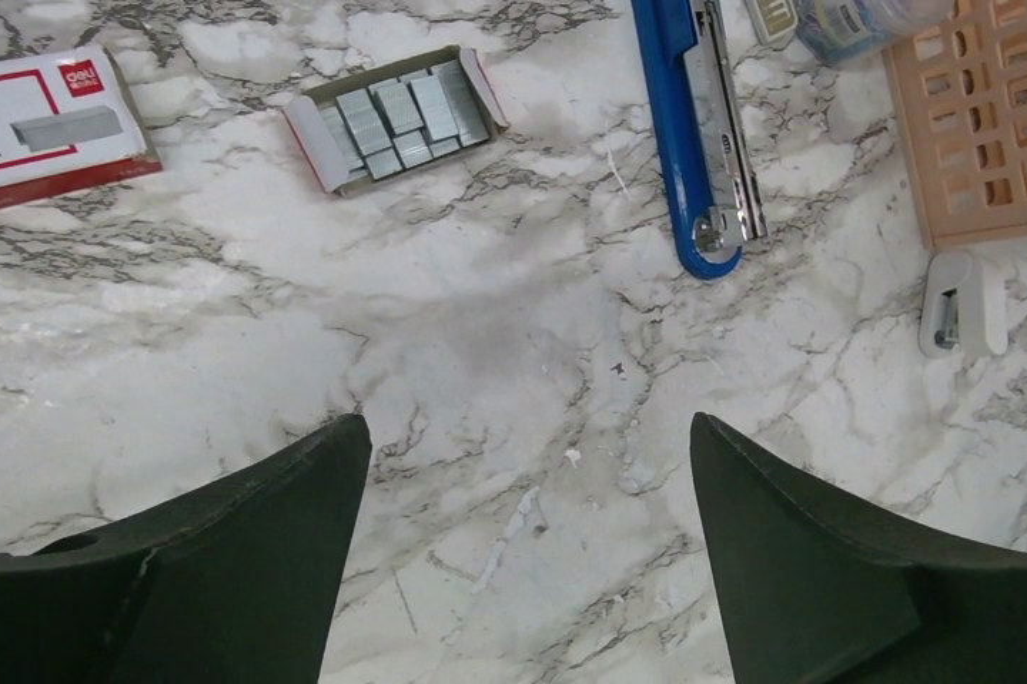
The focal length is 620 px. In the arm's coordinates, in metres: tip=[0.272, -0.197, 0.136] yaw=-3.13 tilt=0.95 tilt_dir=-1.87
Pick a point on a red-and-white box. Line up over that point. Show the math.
Red-and-white box: pixel (46, 128)
Going straight down, the gripper lands at: (420, 397)
Error right in the picture ~ -0.124 m
Error up in the picture ~ 0.089 m
Picture right, in the arm's axes = (cos(yaw), sin(yaw)) = (cos(-3.13), sin(-3.13)) = (-1.000, -0.012)
Picture up, in the arm's axes = (-sin(yaw), cos(yaw)) = (0.012, -1.000)
Move = error right * picture right + error up * picture up = -0.124 * (-1.000, -0.012) + 0.089 * (0.012, -1.000) = (0.125, -0.088) m
New position = tip + move = (0.272, -0.197) + (0.125, -0.088) = (0.397, -0.285) m
Length of the move = sqrt(0.125**2 + (-0.088)**2) = 0.153 m
Lined up before the move (within 0.02 m)? 0.153 >= 0.02, so no
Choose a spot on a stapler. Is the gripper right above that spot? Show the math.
Stapler: pixel (718, 220)
Going straight down, the gripper lands at: (420, 397)
Error right in the picture ~ 0.138 m
Error up in the picture ~ 0.083 m
Picture right, in the arm's axes = (cos(yaw), sin(yaw)) = (cos(-3.13), sin(-3.13)) = (-1.000, -0.012)
Picture up, in the arm's axes = (-sin(yaw), cos(yaw)) = (0.012, -1.000)
Move = error right * picture right + error up * picture up = 0.138 * (-1.000, -0.012) + 0.083 * (0.012, -1.000) = (-0.137, -0.085) m
New position = tip + move = (0.272, -0.197) + (-0.137, -0.085) = (0.135, -0.282) m
Length of the move = sqrt((-0.137)**2 + (-0.085)**2) = 0.161 m
Lined up (within 0.02 m)? 0.161 >= 0.02, so no
